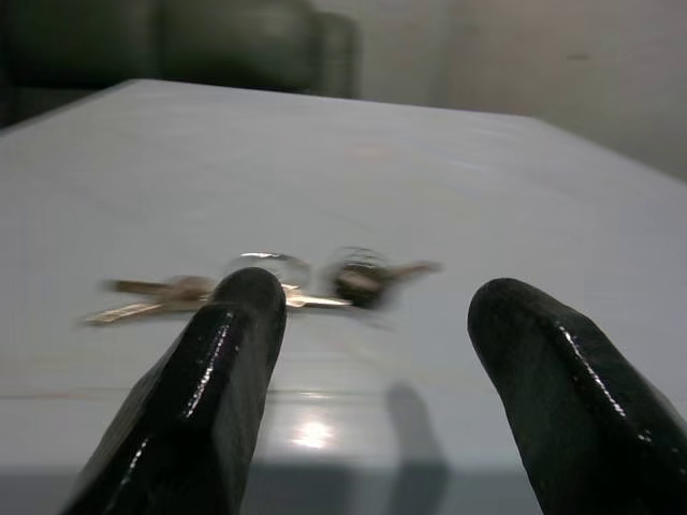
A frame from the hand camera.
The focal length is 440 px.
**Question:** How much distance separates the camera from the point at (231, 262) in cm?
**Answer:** Close to 26.7 centimetres.

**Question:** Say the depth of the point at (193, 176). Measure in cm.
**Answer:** That's 39.4 centimetres.

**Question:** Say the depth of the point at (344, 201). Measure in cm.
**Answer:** That's 37.9 centimetres.

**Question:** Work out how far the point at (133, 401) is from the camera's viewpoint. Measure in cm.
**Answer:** 6.2 centimetres.

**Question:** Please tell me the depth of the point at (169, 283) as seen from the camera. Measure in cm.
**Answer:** 23.5 centimetres or so.

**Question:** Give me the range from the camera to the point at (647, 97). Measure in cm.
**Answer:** 83.0 centimetres.

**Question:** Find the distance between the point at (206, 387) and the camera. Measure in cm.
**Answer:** Somewhere near 6.1 centimetres.

